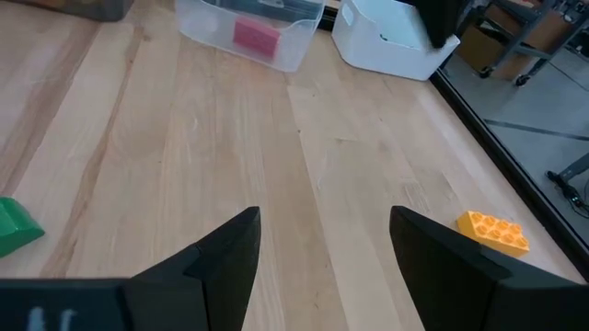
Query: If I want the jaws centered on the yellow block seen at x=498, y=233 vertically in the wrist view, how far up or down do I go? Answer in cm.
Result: down by 10.5
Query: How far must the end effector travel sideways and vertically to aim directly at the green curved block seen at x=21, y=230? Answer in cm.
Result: left by 17.0 and down by 3.9
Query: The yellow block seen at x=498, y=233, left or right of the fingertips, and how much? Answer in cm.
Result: right by 18.5
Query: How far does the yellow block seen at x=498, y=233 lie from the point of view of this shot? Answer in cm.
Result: 28.7
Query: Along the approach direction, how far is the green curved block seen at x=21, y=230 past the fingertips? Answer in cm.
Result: 5.2
